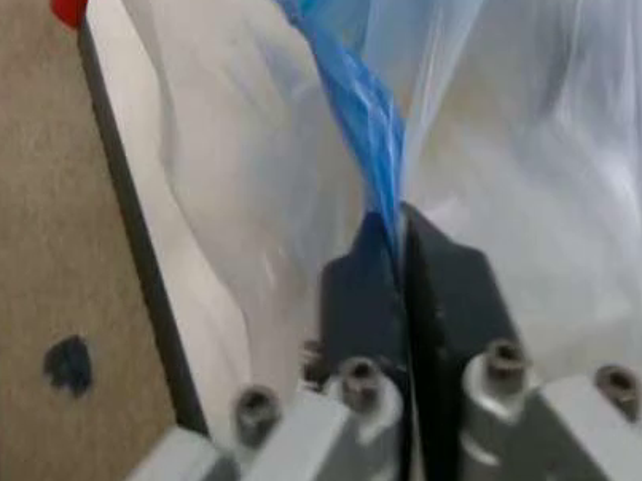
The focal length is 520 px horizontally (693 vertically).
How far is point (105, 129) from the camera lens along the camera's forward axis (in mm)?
811

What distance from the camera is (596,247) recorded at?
0.632 feet

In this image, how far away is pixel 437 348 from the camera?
0.300ft

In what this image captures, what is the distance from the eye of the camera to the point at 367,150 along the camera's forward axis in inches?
5.08

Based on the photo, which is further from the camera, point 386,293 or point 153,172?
point 153,172

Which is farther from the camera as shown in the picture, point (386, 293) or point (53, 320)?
point (53, 320)

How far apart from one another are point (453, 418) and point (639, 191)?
5.31 inches

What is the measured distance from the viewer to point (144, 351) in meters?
0.63

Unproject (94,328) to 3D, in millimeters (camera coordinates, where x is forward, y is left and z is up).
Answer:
(622, 270, -79)

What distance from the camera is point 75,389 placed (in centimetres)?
57.1

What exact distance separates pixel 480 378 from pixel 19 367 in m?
0.59

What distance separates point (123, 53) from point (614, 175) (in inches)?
27.97

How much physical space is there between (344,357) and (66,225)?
2.285 feet

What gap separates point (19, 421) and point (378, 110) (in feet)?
1.75

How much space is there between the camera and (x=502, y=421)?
8.0 cm

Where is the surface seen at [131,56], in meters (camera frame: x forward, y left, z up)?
(0.724, 0.264, 0.192)

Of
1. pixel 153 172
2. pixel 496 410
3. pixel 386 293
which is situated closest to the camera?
pixel 496 410

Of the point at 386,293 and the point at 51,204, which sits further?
the point at 51,204

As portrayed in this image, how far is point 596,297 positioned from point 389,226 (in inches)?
4.44

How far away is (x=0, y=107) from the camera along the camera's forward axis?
77.4 centimetres

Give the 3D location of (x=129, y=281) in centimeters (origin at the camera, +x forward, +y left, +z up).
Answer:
(68.5, 25.1, -4.0)

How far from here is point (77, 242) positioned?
687mm

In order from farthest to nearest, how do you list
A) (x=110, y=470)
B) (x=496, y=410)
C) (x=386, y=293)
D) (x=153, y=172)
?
1. (x=153, y=172)
2. (x=110, y=470)
3. (x=386, y=293)
4. (x=496, y=410)
